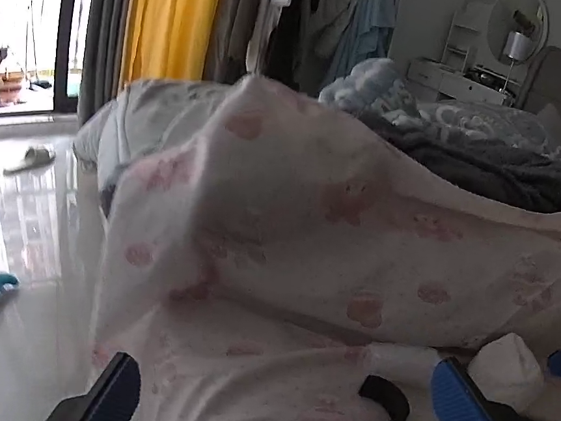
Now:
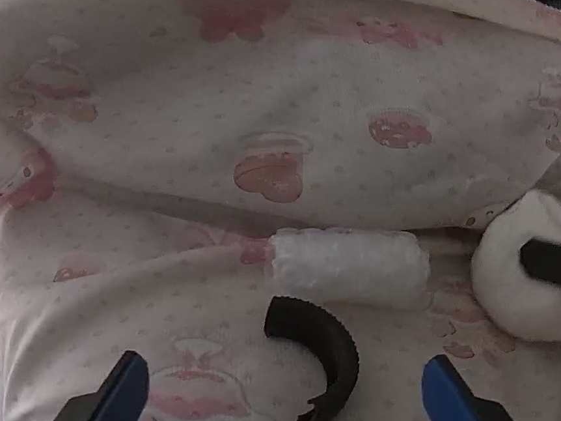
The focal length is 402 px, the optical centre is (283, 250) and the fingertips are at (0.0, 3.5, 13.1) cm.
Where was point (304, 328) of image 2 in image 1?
[379, 392]
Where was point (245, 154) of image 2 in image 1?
[353, 299]
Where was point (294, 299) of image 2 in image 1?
[379, 377]
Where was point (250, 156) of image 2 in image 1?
[355, 300]
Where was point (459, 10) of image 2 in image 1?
[474, 214]
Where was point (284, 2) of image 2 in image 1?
[374, 198]
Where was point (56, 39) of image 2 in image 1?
[251, 208]
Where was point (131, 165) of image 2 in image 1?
[285, 294]
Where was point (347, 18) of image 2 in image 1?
[409, 214]
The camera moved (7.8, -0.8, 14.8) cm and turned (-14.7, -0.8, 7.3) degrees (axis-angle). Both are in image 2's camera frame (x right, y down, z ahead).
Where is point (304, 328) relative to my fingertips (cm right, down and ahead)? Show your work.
Match in image 1: (379, 392)
Lens distortion: too large to triangulate
Estimated depth ≈ 15.0 cm
Right of the camera = (x - centre x) × depth / focal length = (304 - 283) × 15.0 / 402 = 0.8 cm
Down from the camera = (y - centre y) × depth / focal length = (328 - 250) × 15.0 / 402 = 2.9 cm
From the fingertips = (right, down, depth) - fingertips = (0.8, 2.9, 15.0) - (0.0, 3.5, 13.1) = (0.8, -0.6, 1.9) cm
Between the fingers? no
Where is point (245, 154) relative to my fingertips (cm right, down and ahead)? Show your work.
Match in image 1: (353, 299)
Lens distortion: small
Without the rotation = (353, 299) rotated by (14.7, 0.8, -7.3) degrees = (358, 186)
Shift in x = 358 - 245 = 113 px
Pixels from centre = 358 - 283 = 75 px
Depth = (focal length × move right - pixels from centre × move ahead) / shift = (402 × 7.8 - 75 × 14.8) / 113 = (3135.6 - 1110) / 113 = 2025.6 / 113 = 17.9 cm
Right of the camera = (x - centre x) × depth / focal length = (245 - 283) × 17.9 / 402 = -1.7 cm
Down from the camera = (y - centre y) × depth / focal length = (154 - 250) × 17.9 / 402 = -4.3 cm
From the fingertips = (right, down, depth) - fingertips = (-1.7, -4.3, 17.9) - (0.0, 3.5, 13.1) = (-1.7, -7.8, 4.8) cm
Between the fingers? no
